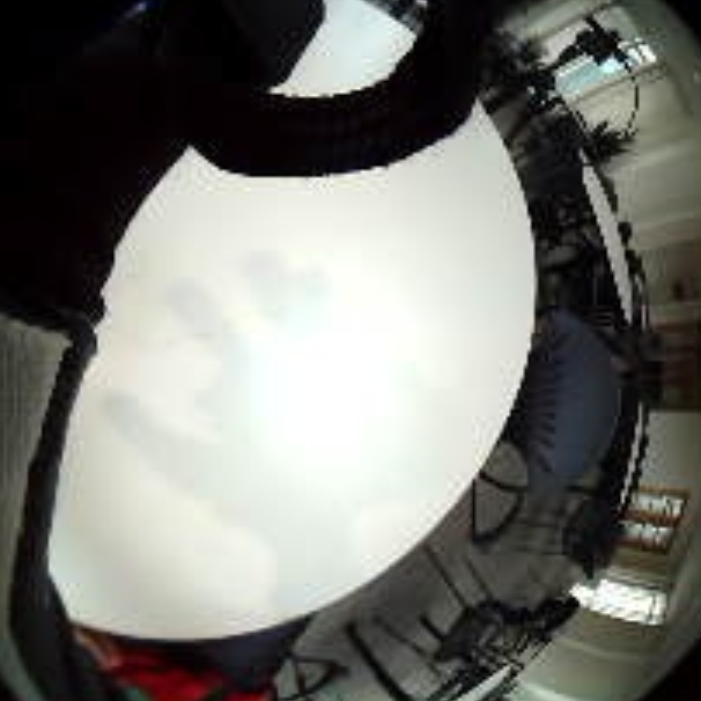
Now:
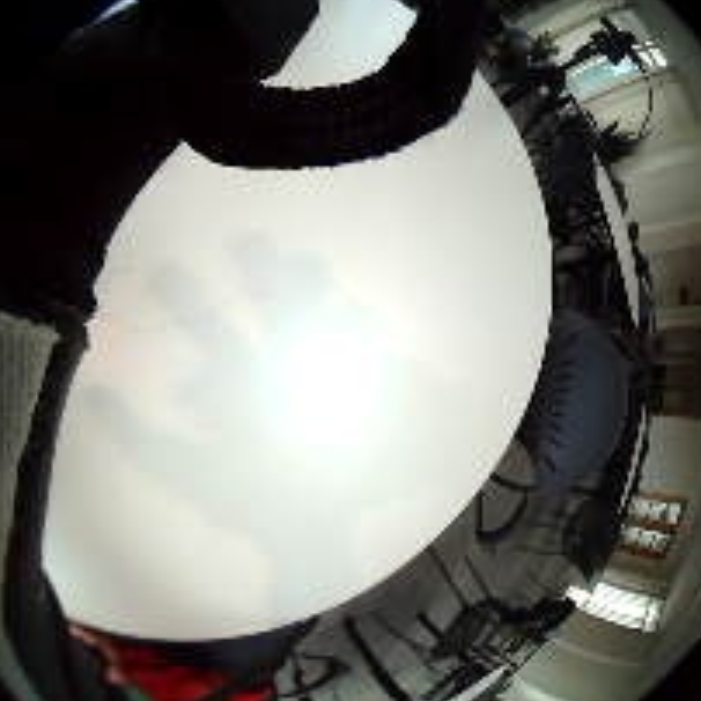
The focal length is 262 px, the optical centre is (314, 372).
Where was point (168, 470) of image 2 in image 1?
[170, 472]
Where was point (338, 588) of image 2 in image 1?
[335, 587]
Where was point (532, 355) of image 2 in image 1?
[519, 357]
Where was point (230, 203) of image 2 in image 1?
[228, 214]
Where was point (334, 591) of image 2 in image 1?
[332, 590]
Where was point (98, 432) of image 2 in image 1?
[102, 436]
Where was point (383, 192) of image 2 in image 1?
[375, 202]
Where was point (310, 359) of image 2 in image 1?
[306, 364]
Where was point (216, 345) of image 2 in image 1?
[216, 352]
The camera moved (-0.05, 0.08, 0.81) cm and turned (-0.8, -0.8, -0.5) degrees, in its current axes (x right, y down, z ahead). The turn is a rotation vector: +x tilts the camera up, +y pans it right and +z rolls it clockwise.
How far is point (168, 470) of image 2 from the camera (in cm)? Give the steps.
In image 1: (170, 472)
Lens distortion: too large to triangulate
Depth: about 15.4 cm
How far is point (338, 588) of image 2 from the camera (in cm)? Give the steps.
In image 1: (335, 587)
Lens distortion: too large to triangulate
Depth: about 19.1 cm
